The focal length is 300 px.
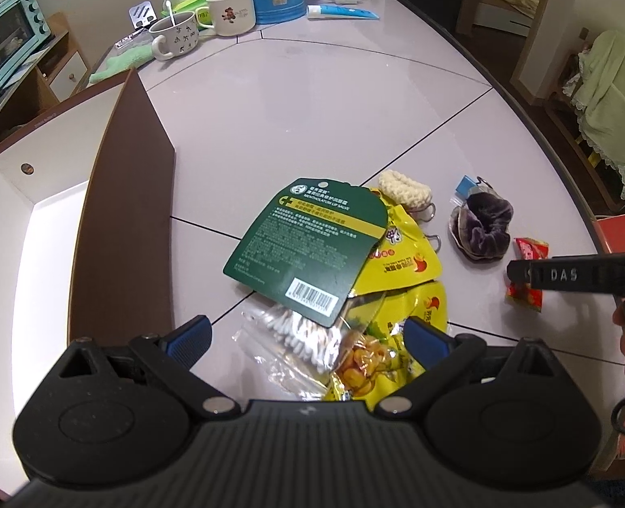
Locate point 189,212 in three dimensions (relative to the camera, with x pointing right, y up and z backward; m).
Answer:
(-0.116, 0.039, -0.266)

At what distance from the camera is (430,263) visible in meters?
0.205

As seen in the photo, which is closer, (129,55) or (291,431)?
(291,431)

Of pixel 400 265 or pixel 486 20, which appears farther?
pixel 486 20

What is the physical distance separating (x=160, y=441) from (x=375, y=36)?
56.6 cm

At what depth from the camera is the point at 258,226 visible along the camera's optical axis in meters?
0.220

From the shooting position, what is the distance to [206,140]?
307mm

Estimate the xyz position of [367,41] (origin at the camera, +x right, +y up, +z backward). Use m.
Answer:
(0.092, 0.348, -0.401)

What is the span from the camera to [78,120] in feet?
0.698

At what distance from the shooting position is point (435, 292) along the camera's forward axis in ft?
0.669

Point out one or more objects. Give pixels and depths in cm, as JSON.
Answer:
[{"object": "green card", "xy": [309, 243], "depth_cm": 20.7}, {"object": "container", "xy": [123, 215], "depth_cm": 17.0}]

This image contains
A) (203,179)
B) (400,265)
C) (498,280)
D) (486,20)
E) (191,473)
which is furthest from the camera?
(486,20)

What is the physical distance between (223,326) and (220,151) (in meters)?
0.184

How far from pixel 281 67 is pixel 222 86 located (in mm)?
88

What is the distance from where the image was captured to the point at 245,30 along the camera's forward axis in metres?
0.419

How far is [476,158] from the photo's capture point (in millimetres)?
289

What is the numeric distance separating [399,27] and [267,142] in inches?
15.63

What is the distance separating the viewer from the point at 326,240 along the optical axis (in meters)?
0.207
